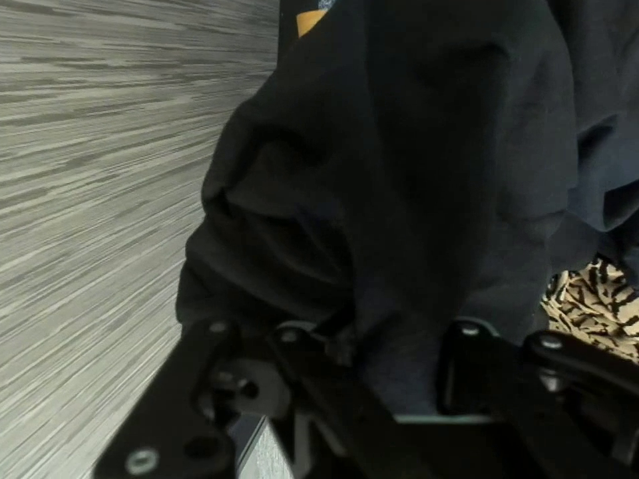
Seen from the camera, the spot at (94, 251) lies at a depth of 503 mm.
Seen from the camera, the tan-and-black patterned cloth near (626, 319) lies at a depth of 405 mm.
Of the wood-grain wall near (40, 219) and the spot at (138, 358), the more distant from the viewpoint is the spot at (138, 358).
Between the spot at (164, 174) and the spot at (245, 30), the object deeper in the scene is the spot at (245, 30).
